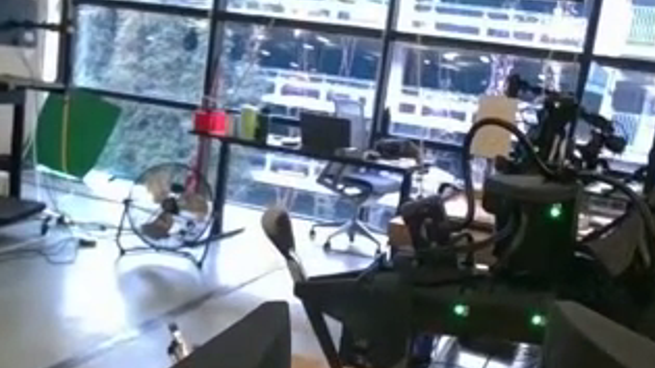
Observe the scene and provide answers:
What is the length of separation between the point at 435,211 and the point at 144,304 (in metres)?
3.108

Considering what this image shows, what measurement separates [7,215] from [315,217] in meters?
1.786

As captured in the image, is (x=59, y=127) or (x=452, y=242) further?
(x=59, y=127)

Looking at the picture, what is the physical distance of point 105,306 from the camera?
10.811 feet

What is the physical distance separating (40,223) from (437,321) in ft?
13.469

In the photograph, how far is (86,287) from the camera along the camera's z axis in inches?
138.77

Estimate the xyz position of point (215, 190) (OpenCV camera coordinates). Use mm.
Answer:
(-703, 45, 4308)

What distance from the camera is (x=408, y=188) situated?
394.1 centimetres

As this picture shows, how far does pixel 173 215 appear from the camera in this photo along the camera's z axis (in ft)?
13.954

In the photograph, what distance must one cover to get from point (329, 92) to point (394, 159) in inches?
28.41

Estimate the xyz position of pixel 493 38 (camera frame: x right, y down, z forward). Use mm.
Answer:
(1005, -872, 4055)

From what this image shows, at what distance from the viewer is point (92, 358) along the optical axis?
8.880 ft

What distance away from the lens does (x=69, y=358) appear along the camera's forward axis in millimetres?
2677

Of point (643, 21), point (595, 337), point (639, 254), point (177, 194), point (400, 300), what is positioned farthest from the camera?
point (177, 194)

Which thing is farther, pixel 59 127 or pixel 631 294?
pixel 59 127

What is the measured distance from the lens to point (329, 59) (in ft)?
14.505

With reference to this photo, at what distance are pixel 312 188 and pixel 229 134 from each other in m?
0.626

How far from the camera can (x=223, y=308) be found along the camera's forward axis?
11.315 feet

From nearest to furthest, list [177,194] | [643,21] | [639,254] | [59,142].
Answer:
[639,254], [643,21], [177,194], [59,142]

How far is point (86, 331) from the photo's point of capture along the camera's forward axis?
9.777ft

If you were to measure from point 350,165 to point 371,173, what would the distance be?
0.497 ft

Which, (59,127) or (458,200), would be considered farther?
(59,127)

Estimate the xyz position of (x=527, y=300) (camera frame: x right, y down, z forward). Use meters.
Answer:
(0.150, 0.088, 0.495)
